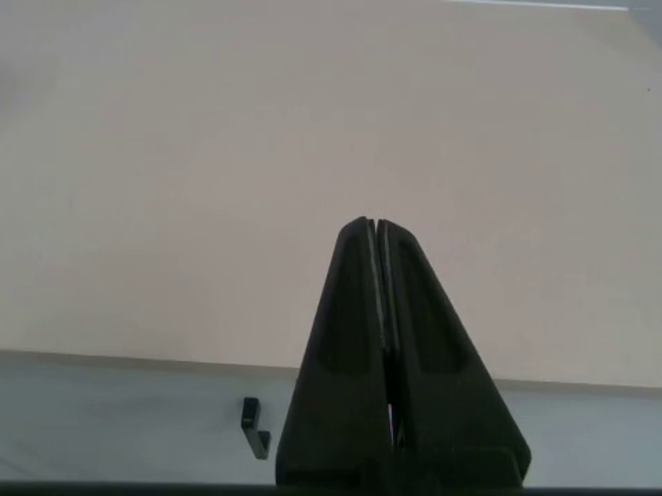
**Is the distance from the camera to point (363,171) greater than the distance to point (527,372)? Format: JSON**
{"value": true}

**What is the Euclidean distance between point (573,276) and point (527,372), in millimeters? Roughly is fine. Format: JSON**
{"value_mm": 88}

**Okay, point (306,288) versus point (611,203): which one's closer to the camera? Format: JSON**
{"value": "point (306,288)"}

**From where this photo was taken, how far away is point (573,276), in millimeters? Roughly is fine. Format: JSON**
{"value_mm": 317}

